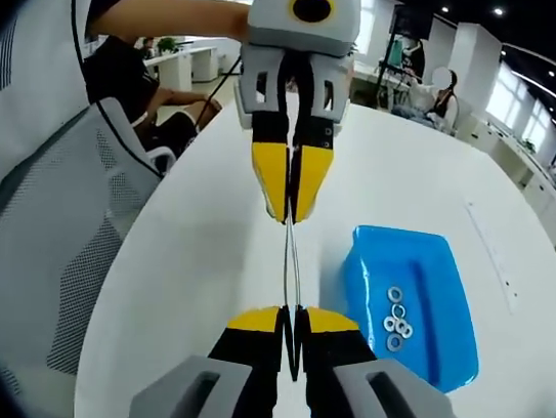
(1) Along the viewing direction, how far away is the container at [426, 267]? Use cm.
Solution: About 21.1 centimeters.
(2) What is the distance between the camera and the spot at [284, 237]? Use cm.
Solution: That's 24.9 centimeters.
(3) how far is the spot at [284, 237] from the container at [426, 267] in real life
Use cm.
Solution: Somewhere around 18.0 centimeters.
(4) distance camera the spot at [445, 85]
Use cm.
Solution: Looks like 129.1 centimeters.
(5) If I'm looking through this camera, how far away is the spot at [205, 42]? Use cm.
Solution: About 323.0 centimeters.
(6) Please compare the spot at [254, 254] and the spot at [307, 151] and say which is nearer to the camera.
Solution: Pretty sure it's the spot at [307, 151].
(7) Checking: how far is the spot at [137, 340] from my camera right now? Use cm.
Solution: It's roughly 14.4 centimeters from the lens.
